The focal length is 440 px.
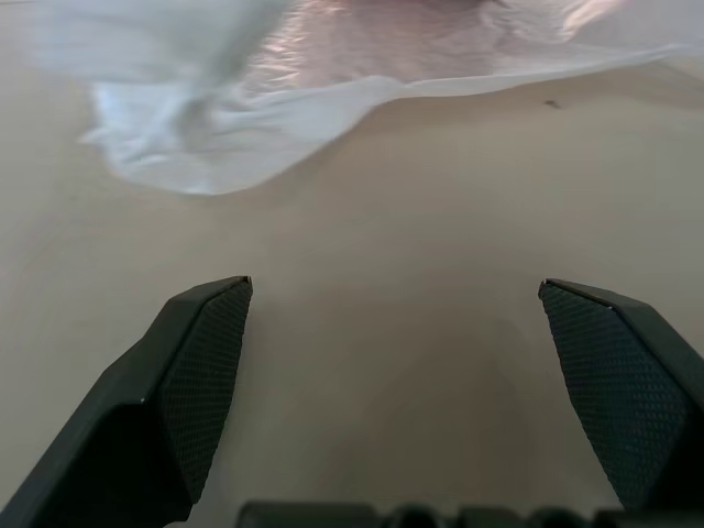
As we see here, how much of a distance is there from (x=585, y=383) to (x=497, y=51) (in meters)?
0.119

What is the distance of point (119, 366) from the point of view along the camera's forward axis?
0.211 feet

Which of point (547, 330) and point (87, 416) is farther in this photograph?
point (547, 330)

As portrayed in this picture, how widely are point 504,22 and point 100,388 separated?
17.3 centimetres

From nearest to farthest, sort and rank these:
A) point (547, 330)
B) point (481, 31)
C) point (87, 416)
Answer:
point (87, 416)
point (547, 330)
point (481, 31)

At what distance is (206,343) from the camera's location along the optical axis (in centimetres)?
7.4

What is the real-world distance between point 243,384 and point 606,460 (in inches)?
2.71

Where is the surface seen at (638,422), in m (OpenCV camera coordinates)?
(0.045, 0.025, 0.067)

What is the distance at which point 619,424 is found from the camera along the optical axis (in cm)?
7.2

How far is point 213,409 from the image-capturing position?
0.251ft

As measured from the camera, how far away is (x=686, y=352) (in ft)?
0.210

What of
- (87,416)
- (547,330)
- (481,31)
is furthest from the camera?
(481,31)

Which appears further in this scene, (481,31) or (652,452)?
(481,31)

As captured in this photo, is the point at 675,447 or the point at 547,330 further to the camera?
the point at 547,330

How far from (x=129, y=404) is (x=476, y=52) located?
0.149 m

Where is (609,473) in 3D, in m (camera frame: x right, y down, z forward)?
(0.046, 0.037, 0.076)

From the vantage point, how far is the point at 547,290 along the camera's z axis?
3.81 inches

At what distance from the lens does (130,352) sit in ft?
0.220

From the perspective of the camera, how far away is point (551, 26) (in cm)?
16.0

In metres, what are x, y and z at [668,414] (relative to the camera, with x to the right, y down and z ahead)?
(0.046, 0.021, 0.061)

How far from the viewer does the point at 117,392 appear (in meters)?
0.059

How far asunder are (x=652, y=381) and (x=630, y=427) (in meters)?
0.010
